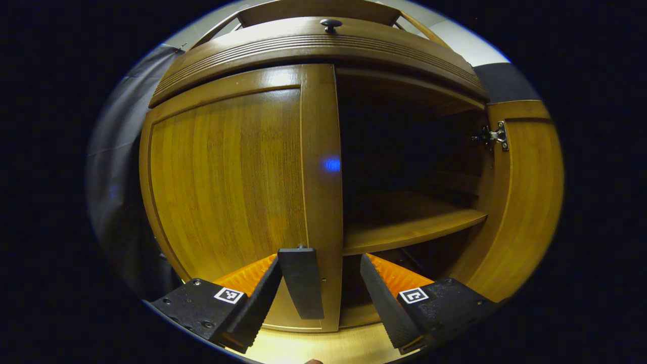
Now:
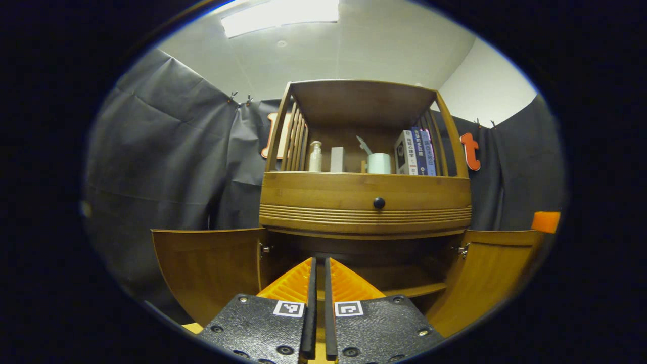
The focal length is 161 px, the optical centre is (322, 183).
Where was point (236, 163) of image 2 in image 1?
hidden
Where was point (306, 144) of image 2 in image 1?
hidden
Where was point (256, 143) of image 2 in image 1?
hidden
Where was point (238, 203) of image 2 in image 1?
hidden
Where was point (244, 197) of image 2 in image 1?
hidden
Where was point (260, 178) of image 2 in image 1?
hidden
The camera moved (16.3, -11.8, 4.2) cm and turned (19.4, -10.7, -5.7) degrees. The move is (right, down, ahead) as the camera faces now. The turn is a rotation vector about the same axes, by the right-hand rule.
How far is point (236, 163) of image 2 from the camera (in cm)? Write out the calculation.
Same point in image 1: hidden, so can't triangulate
Depth: about 83.6 cm
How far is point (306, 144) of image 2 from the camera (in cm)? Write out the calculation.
Same point in image 1: hidden, so can't triangulate
Depth: about 74.6 cm
